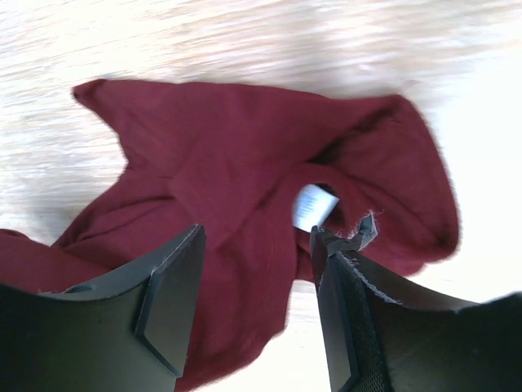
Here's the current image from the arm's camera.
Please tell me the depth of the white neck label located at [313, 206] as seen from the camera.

20.1 cm.

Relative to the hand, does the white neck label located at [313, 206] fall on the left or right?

Right.

